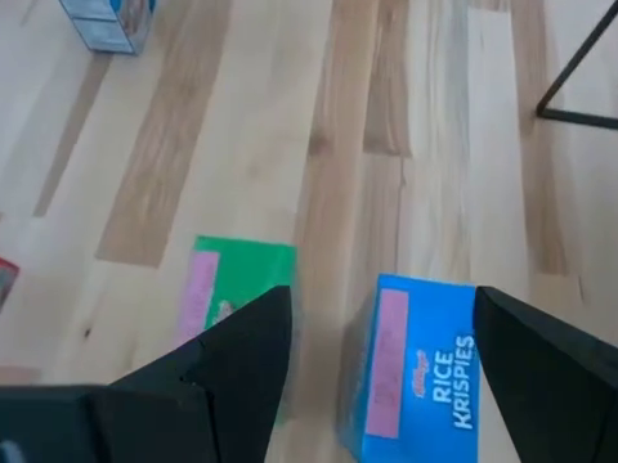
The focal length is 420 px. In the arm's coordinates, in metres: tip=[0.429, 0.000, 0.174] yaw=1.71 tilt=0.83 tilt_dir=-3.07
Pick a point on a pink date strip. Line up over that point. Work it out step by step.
Pink date strip: pixel (394, 300)
Where the gripper would land: (360, 351)
Offset right in the image ≈ 0.014 m
Offset up in the image ≈ 0.018 m
Image right, in the arm's axes = (cos(yaw), sin(yaw)) = (cos(1.71), sin(1.71)) = (-0.139, 0.990)
Image up, in the arm's axes = (-sin(yaw), cos(yaw)) = (-0.990, -0.139)
Move = offset right · image right + offset up · image up = 0.014 · (-0.139, 0.990) + 0.018 · (-0.990, -0.139) = (-0.020, 0.011) m
Goal = tip + move = (0.429, 0.000) + (-0.020, 0.011) = (0.409, 0.011) m
Length of the move = √((-0.020)² + 0.011²) = 0.023 m
Lined up to begin with (within 0.02 m)? 0.023 ≥ 0.02, so no
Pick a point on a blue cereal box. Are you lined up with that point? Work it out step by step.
Blue cereal box: pixel (408, 400)
Where the gripper would land: (360, 351)
Offset right in the image ≈ 0.018 m
Offset up in the image ≈ -0.019 m
Image right, in the arm's axes = (cos(yaw), sin(yaw)) = (cos(1.71), sin(1.71)) = (-0.139, 0.990)
Image up, in the arm's axes = (-sin(yaw), cos(yaw)) = (-0.990, -0.139)
Move = offset right · image right + offset up · image up = 0.018 · (-0.139, 0.990) + (-0.019) · (-0.990, -0.139) = (0.016, 0.020) m
Goal = tip + move = (0.429, 0.000) + (0.016, 0.020) = (0.445, 0.020) m
Length of the move = √(0.016² + 0.020²) = 0.026 m
Lined up (within 0.02 m)? 0.026 ≥ 0.02, so no
